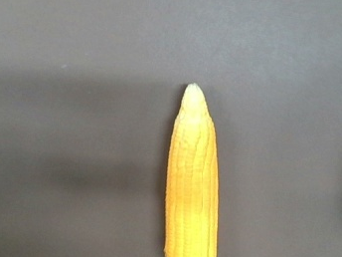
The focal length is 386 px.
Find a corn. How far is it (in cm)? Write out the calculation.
Location: (192, 192)
Edges: (165, 194), (218, 194)
Size in the image = 218 - 165 = 53 px
Actual size ~ 4.6 cm
Depth = focal length * actual size / size in the image = 386 * 4.6 / 53 = 33.5 cm
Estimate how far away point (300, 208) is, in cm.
37.4
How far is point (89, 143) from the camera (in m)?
0.371
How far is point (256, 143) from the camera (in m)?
0.365
